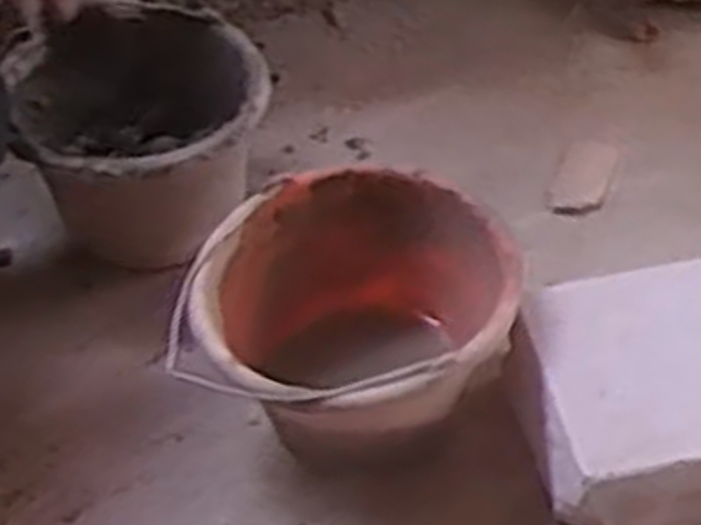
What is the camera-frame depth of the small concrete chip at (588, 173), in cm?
133.4
